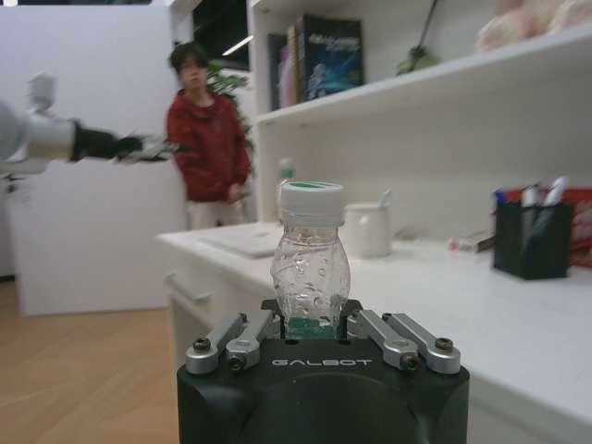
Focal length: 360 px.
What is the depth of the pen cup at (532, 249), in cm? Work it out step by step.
Physical size ≈ 10.4 cm
Edges: (530, 280), (535, 207)
Size in the image = sqrt((535 - 530)^2 + (280 - 207)^2) = 73 px
Distance from the camera = focal length * physical size / size in the image = 360 * 10.4 / 73 = 51.3 cm
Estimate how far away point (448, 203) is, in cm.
87.7
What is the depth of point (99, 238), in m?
2.285
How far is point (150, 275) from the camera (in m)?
2.358
